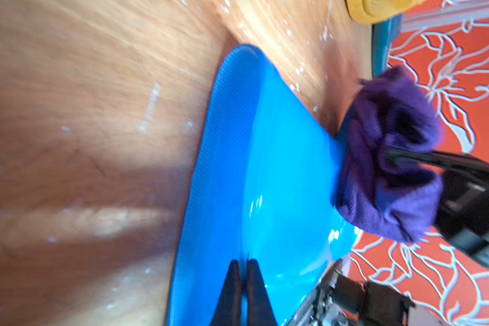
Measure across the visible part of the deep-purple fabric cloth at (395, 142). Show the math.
Real size ≈ 15.8 cm
Opposite edges: (382, 236), (406, 76)
Apparent size = √((406 - 382)² + (236 - 76)²) = 162 px
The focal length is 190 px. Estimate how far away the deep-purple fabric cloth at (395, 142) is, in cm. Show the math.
Depth = focal length × real size / apparent size = 190 × 15.8 / 162 = 18.5 cm
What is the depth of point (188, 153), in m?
0.103
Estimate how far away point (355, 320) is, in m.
0.415
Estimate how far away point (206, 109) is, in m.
0.107
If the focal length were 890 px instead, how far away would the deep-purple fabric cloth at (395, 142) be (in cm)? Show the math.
Depth = focal length × real size / apparent size = 890 × 15.8 / 162 = 86.8 cm
